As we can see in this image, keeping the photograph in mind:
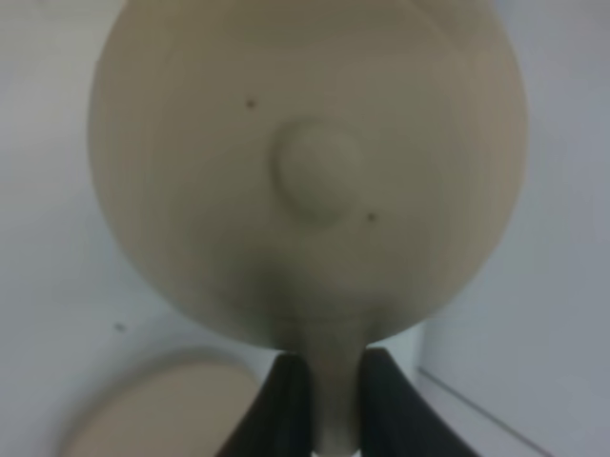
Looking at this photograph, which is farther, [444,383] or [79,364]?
[444,383]

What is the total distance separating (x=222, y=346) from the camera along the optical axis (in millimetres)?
280

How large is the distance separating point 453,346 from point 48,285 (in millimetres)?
315

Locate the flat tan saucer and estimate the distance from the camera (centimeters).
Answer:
(163,410), 26.4 centimeters

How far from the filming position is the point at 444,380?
44.5 centimetres

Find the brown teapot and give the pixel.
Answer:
[310, 171]

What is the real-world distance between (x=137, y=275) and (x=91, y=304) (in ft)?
0.07

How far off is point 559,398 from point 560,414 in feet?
0.03

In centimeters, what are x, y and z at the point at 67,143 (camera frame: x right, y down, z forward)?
(-7.8, -2.8, 19.0)

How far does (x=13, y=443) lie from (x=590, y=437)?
1.083 feet

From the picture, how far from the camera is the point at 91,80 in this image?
186 millimetres

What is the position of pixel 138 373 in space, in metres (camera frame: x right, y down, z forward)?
(-0.072, 0.061, 0.248)

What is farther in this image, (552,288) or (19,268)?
(552,288)

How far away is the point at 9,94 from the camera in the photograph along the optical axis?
0.563 feet

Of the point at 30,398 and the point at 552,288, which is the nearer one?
the point at 30,398

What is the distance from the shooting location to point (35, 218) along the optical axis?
19.2 centimetres

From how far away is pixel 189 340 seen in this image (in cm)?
26.4

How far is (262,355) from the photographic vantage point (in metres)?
0.30

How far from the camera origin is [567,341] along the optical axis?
1.273 ft
